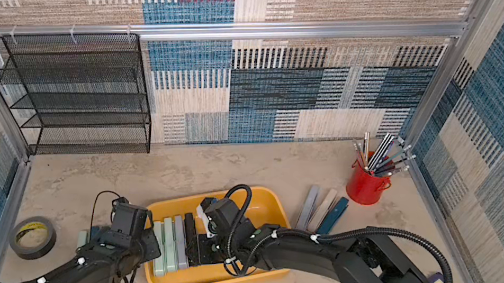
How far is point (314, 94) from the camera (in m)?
1.141
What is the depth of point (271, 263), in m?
0.700
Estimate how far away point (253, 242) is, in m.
0.726
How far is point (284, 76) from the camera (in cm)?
109.9
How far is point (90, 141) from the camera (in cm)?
124.4
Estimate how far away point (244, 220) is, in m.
0.781
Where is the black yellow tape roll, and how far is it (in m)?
(32, 239), 1.030 m
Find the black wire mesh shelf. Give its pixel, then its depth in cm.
(64, 93), 111.9 cm
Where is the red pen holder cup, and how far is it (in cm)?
(363, 187), 105.1 cm
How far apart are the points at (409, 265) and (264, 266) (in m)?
0.241
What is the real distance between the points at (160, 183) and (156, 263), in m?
0.279
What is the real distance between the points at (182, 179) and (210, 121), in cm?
20.2
